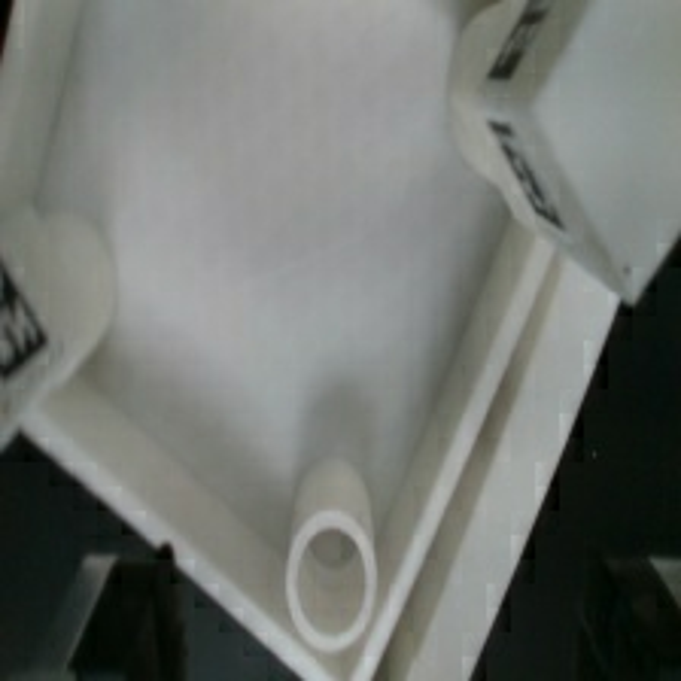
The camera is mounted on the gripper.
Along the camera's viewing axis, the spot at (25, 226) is 16.8 centimetres out.
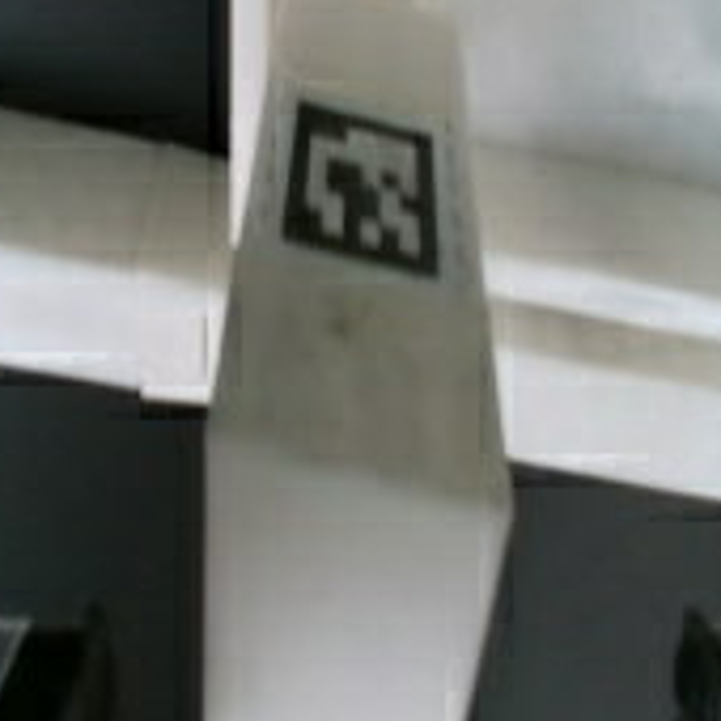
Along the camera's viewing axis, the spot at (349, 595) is 7.9 centimetres out.
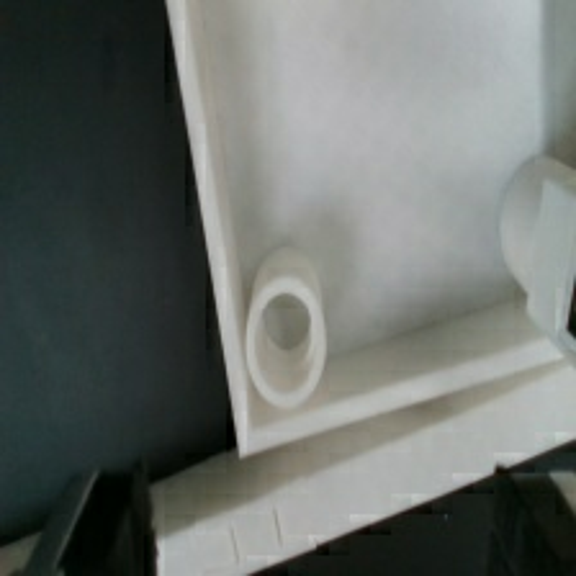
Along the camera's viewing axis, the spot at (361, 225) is 18.8 centimetres out.
